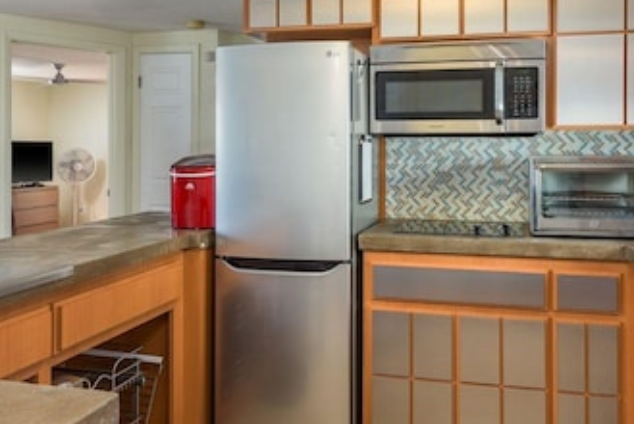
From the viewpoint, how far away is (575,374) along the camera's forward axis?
2.26 meters

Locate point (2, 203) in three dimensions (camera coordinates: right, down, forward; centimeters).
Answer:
(-213, -8, 422)

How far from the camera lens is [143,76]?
15.7 ft

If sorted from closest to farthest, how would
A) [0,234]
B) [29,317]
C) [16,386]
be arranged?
1. [16,386]
2. [29,317]
3. [0,234]

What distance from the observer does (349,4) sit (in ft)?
8.56

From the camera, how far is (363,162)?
255cm

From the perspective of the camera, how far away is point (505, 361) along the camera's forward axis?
2.32 m

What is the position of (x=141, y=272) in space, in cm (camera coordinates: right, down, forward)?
(-66, 22, 234)

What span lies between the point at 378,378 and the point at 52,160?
7.21 meters

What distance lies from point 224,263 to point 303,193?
1.54 feet

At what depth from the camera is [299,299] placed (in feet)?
8.13

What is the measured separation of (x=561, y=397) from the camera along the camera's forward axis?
2.29 m

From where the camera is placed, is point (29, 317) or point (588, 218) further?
point (588, 218)

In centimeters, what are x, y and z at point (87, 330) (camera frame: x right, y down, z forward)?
(-75, 38, 207)

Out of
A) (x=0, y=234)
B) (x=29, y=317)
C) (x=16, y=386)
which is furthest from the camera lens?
(x=0, y=234)

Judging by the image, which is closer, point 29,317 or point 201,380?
point 29,317

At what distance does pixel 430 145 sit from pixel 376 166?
29 centimetres

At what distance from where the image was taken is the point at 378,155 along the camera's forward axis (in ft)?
9.76

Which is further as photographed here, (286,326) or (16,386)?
(286,326)

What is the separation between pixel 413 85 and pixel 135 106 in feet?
9.81

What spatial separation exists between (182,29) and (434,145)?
8.54ft

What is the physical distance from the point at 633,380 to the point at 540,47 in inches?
52.1

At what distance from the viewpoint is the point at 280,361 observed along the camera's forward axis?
2.52 meters
